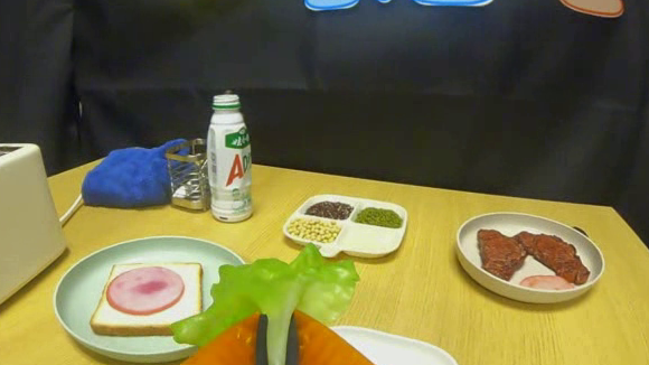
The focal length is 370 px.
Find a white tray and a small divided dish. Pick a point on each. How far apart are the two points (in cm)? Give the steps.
White tray: pixel (415, 359), depth ≈ 25.5 cm
Small divided dish: pixel (348, 225), depth ≈ 50.3 cm
Gap across the image ≈ 9.7 cm
Depth gap = 50.3 - 25.5 = 24.8 cm
Distance = sqrt(gap across the image^2 + depth gap^2) = sqrt(9.7^2 + 24.8^2) = 26.6 cm
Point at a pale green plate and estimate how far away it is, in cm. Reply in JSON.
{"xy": [91, 275], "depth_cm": 35.8}
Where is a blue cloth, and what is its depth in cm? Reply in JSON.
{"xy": [130, 177], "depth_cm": 58.6}
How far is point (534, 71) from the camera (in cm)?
50.0
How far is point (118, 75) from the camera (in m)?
0.952
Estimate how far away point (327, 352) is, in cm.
10.7
